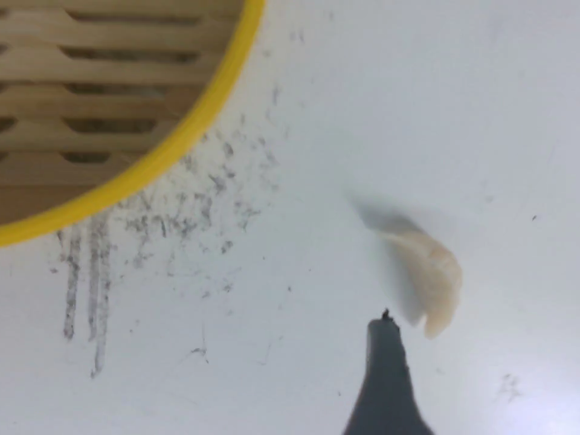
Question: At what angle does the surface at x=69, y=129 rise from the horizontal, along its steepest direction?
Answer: 0°.

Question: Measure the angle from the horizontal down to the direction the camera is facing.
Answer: 81°.

